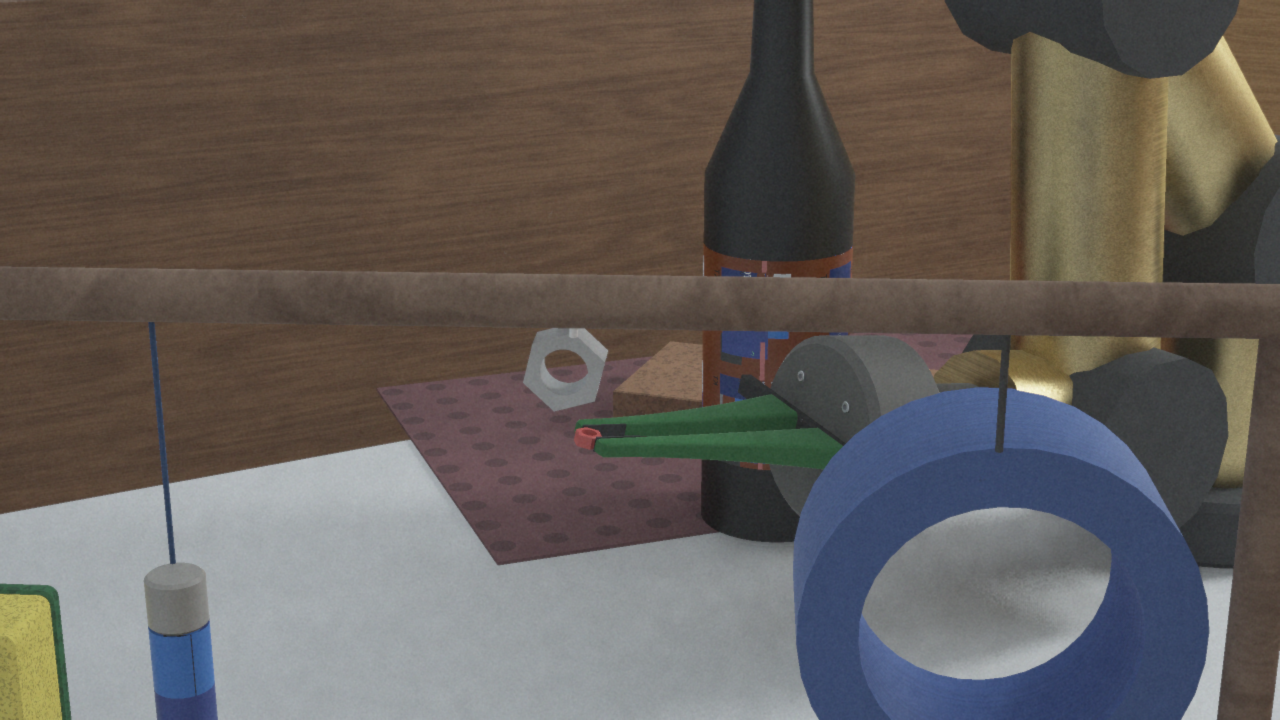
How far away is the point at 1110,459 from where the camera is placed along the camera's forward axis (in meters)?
0.477

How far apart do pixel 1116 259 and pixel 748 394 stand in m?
0.175

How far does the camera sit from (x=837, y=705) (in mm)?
491

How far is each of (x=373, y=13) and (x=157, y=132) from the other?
0.186m

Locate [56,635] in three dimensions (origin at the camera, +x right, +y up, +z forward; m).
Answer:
(-0.172, -0.081, 0.530)

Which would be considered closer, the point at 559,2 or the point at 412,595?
the point at 412,595

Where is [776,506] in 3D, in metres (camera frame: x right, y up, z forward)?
(0.070, -0.075, 0.923)

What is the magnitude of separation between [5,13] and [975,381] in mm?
760

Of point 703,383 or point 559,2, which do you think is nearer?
point 703,383

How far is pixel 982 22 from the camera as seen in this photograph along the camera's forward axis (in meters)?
0.817

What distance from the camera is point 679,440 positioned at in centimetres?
72.8

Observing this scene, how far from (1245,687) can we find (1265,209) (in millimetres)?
416

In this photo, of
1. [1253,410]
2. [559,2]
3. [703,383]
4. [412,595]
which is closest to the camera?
[1253,410]

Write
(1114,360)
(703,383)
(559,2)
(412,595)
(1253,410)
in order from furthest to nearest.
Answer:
(559,2) → (703,383) → (412,595) → (1114,360) → (1253,410)

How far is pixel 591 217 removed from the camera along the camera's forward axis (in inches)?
59.07

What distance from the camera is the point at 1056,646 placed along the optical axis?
0.823 m

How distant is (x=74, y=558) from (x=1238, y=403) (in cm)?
59.2

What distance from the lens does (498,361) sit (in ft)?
4.906

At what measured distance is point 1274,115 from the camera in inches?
164.47

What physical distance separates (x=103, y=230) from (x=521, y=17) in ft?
1.191

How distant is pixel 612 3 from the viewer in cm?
145.5

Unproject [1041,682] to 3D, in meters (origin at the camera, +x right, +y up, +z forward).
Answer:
(0.118, -0.094, 0.527)

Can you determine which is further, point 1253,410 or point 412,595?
point 412,595
